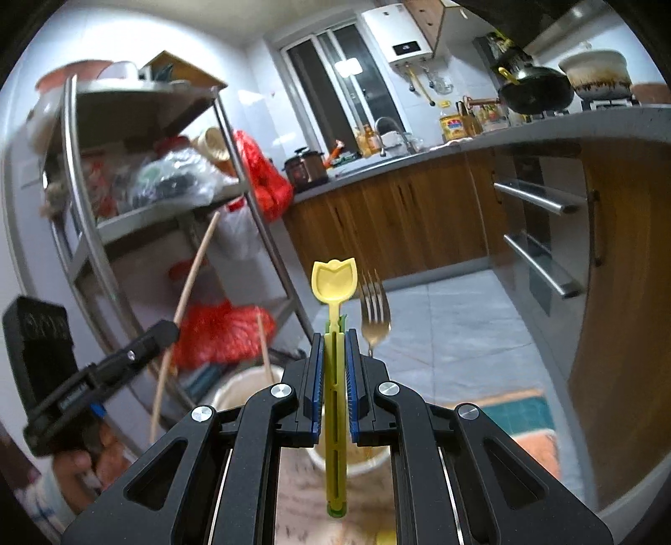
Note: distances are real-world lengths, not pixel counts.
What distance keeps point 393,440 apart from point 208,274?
876 millimetres

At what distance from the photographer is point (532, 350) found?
2.525 feet

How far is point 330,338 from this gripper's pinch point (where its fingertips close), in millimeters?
16

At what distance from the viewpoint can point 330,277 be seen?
0.14 m

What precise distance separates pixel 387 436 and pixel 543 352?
3.232 feet

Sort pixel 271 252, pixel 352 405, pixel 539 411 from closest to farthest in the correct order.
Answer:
pixel 352 405 < pixel 539 411 < pixel 271 252

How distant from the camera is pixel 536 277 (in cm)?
68.7

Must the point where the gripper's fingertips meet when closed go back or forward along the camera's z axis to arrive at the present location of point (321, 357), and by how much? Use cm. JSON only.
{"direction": "back", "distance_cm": 3.1}

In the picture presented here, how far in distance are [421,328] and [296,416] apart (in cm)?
124.6

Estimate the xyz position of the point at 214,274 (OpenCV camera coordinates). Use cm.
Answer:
(-42.5, -0.9, 83.0)

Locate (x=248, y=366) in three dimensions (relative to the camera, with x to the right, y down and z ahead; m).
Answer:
(-0.226, 0.231, 0.611)

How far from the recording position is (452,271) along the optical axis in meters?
1.50

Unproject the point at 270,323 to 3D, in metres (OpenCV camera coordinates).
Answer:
(-0.189, 0.133, 0.720)

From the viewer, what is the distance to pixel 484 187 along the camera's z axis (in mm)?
1065

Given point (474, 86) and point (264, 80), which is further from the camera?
point (264, 80)

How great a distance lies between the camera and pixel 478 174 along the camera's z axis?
3.553 feet

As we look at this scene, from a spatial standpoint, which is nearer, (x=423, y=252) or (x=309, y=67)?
(x=423, y=252)

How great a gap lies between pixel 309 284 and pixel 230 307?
1091 millimetres

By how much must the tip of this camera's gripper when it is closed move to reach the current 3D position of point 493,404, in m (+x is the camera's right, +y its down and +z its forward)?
(0.173, 0.105, 0.092)

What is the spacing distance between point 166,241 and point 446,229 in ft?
4.65

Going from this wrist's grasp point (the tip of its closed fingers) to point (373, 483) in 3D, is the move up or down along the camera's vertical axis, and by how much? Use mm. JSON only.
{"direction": "down", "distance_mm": 112}

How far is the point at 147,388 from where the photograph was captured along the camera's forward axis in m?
0.50

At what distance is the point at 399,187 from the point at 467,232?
0.48 meters

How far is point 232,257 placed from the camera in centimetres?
108.6

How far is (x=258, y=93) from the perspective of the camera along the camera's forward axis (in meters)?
1.64

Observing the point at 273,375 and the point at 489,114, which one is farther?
the point at 489,114

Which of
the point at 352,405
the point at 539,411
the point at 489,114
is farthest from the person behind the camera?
the point at 489,114
